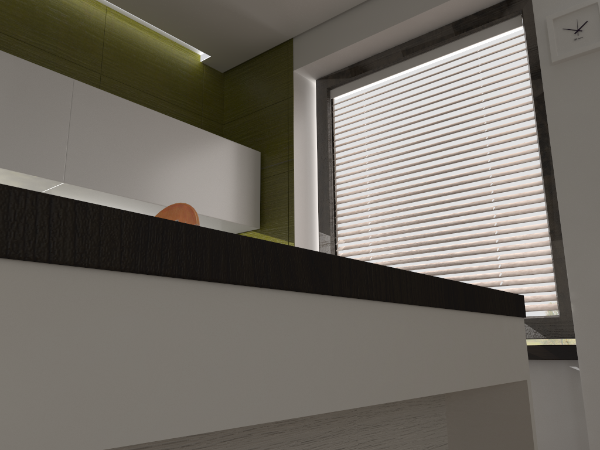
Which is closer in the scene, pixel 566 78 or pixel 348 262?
pixel 348 262

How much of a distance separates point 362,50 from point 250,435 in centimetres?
223

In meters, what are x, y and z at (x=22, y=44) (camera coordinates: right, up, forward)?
(-1.21, 0.79, 2.26)

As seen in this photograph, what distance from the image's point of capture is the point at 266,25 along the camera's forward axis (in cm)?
273

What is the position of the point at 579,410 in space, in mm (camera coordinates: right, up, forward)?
(905, -601, 1684)

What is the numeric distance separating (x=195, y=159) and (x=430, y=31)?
1275mm

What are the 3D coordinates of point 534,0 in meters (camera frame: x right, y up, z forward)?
(0.85, 0.82, 1.90)

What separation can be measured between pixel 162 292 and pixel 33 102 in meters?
1.76

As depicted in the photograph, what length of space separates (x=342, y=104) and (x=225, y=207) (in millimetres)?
10016

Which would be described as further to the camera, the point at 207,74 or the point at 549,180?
the point at 207,74

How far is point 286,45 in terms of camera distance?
9.47ft

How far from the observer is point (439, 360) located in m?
0.88

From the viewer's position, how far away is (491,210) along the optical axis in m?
2.17

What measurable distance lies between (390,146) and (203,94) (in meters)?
9.51

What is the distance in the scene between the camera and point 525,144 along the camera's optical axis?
213 cm

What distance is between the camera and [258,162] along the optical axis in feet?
9.27

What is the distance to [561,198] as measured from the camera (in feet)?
5.65

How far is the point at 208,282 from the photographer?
0.52 metres

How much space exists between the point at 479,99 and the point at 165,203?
39.6ft

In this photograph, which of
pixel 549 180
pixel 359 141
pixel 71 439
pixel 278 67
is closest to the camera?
pixel 71 439

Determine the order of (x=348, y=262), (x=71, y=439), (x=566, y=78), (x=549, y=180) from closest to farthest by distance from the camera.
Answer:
(x=71, y=439) < (x=348, y=262) < (x=566, y=78) < (x=549, y=180)

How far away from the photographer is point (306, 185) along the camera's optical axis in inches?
108

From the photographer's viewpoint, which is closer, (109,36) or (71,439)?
(71,439)
